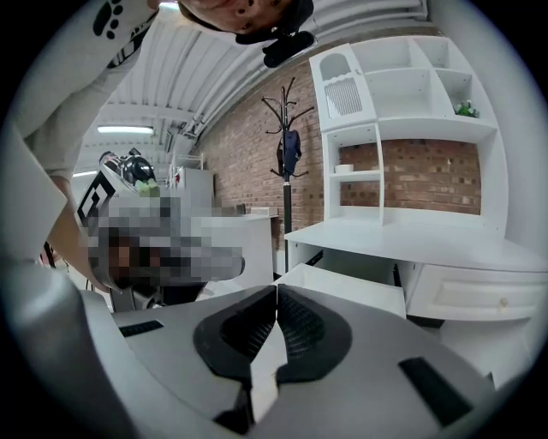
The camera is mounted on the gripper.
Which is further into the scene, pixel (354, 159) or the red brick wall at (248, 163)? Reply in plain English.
The red brick wall at (248, 163), by depth.
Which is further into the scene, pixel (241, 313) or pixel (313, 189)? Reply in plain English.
Pixel (313, 189), by depth.
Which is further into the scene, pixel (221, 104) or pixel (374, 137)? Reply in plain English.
Pixel (221, 104), by depth.
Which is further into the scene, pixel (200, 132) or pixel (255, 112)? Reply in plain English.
Pixel (200, 132), by depth.
